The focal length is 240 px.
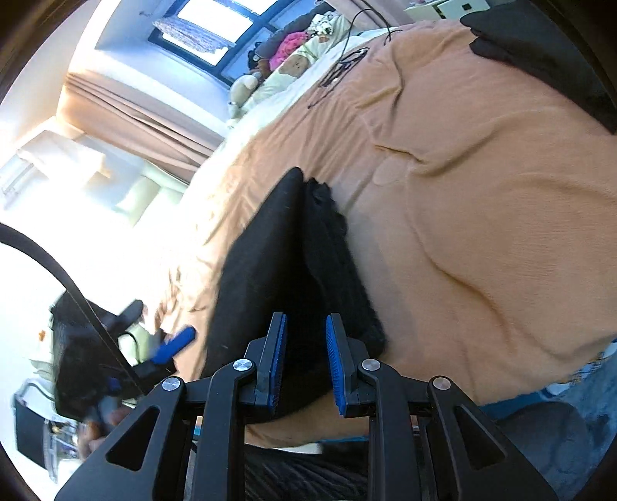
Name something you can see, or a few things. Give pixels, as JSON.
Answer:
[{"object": "folded pants", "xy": [292, 269]}]

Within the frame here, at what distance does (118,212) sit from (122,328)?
1654 mm

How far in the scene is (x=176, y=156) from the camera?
62.22 inches

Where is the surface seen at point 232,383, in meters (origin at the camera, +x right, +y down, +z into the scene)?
(-0.024, 0.038, 0.068)

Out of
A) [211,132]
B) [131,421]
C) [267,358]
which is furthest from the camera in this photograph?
[211,132]

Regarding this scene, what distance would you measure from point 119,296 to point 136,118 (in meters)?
1.263

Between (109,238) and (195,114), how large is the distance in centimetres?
104.1

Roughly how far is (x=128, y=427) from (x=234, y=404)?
0.035m

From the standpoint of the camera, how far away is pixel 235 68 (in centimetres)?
181.7

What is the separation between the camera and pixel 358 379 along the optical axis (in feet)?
0.250

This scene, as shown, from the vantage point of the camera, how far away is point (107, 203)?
123.7 centimetres

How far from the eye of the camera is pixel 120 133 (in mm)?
1304

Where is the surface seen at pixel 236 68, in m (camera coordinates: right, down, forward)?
(-0.713, -1.926, 1.820)

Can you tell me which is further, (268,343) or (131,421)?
(268,343)

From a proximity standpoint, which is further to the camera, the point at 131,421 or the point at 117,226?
the point at 117,226

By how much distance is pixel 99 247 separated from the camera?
1.078m

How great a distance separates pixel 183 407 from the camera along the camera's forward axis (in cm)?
6.1

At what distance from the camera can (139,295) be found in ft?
3.736
